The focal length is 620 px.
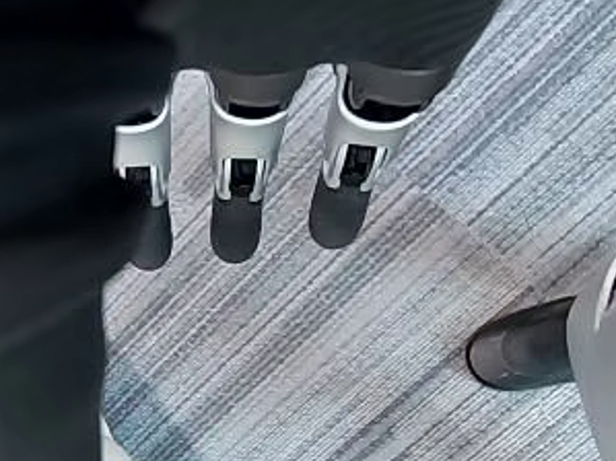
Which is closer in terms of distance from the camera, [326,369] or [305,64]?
[305,64]

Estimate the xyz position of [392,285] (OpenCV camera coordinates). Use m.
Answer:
(0.074, 0.051, 0.584)

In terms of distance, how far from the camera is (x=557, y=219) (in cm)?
57.4

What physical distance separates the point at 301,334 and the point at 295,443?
0.10 meters

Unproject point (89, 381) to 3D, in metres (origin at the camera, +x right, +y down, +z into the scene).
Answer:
(-0.024, 0.017, 0.064)

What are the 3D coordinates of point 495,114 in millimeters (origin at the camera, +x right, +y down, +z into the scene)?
(157, -97, 597)

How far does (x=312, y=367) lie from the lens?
22.89 inches

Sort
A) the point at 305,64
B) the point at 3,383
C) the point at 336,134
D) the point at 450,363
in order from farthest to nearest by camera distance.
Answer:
the point at 450,363, the point at 336,134, the point at 305,64, the point at 3,383

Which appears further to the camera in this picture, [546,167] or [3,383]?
[546,167]

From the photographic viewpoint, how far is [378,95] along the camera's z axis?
0.13m

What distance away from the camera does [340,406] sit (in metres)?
0.57

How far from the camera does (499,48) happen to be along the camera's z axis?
1.990 ft

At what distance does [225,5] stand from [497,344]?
0.49 metres

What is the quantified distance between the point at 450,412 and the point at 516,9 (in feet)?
1.17

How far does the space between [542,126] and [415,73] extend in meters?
0.50

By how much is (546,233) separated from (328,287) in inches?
7.26

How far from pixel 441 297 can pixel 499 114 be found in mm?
166

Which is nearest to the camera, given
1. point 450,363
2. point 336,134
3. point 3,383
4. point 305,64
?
point 3,383

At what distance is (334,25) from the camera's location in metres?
0.09

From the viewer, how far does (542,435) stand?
55.2cm

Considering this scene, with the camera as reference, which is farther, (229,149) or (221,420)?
(221,420)

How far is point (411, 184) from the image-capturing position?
0.60 m

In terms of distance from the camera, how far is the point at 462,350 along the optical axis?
22.35 inches
